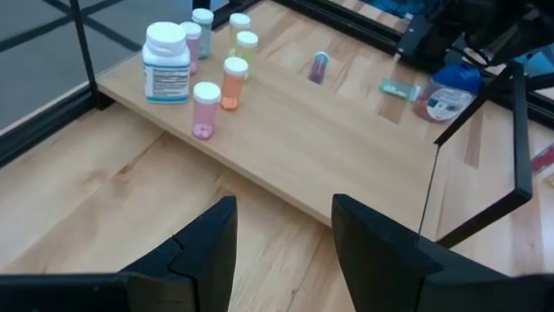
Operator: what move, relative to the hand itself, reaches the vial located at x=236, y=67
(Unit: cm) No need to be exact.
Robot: left 3 centimeters, up 2 centimeters, forward 27 centimeters
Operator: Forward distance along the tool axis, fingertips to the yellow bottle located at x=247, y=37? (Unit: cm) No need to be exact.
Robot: 33 centimeters
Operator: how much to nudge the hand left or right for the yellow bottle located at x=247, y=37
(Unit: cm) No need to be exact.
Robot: left 2 centimeters
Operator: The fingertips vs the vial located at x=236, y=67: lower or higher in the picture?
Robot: lower
